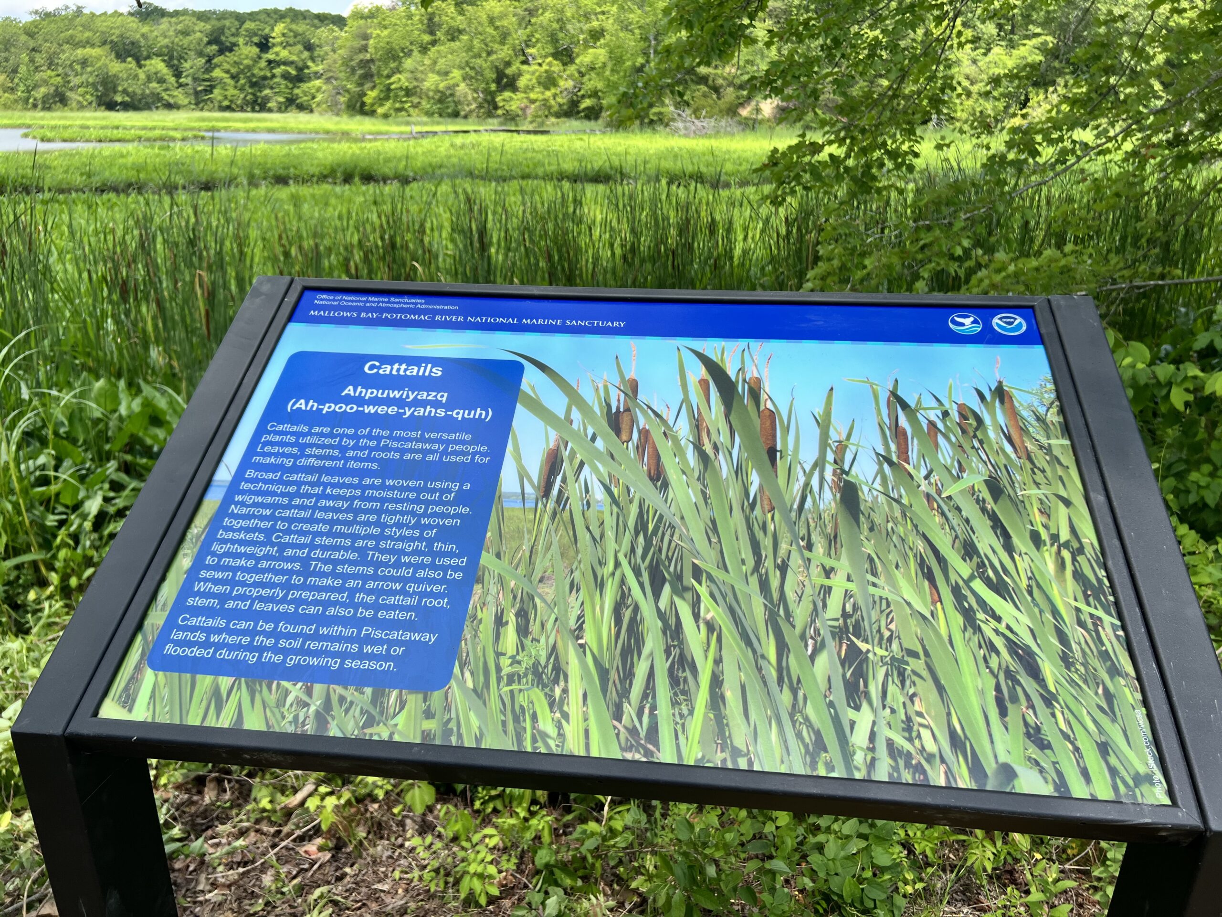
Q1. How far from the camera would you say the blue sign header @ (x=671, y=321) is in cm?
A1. Around 138.0cm.

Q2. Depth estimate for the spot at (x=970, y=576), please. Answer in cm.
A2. Around 112.8cm.

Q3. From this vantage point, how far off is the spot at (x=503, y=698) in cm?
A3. Around 107.7cm.

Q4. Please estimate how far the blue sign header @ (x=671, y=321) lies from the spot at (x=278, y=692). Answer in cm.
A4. Around 62.2cm.

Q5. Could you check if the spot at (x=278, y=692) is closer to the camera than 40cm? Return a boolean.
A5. False

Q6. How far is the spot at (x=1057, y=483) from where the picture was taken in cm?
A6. Around 118.3cm.

